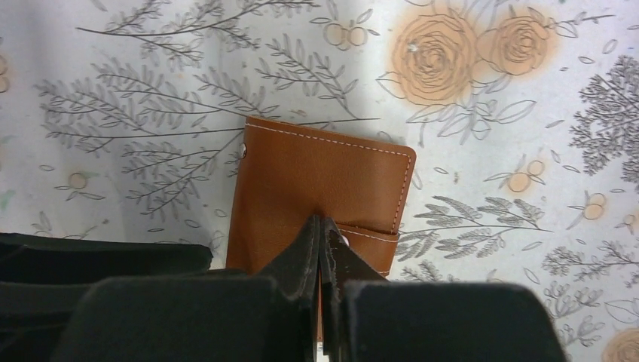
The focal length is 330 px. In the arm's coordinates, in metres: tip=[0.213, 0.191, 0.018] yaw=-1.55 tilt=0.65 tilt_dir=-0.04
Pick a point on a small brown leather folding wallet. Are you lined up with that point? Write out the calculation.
Small brown leather folding wallet: pixel (313, 171)
Where the gripper would land if it went straight down: (319, 212)
Gap right in the image ≈ -0.003 m
Gap up in the image ≈ 0.024 m
Image right, in the arm's axes = (cos(yaw), sin(yaw)) = (cos(-1.55), sin(-1.55)) = (0.021, -1.000)
Image up, in the arm's axes = (-sin(yaw), cos(yaw)) = (1.000, 0.021)
Move = gap right * image right + gap up * image up = -0.003 * (0.021, -1.000) + 0.024 * (1.000, 0.021) = (0.024, 0.004) m
New position = tip + move = (0.213, 0.191) + (0.024, 0.004) = (0.237, 0.195) m
Length of the move = sqrt(0.024^2 + 0.004^2) = 0.024 m
Lined up (within 0.02 m)? 0.024 >= 0.02, so no
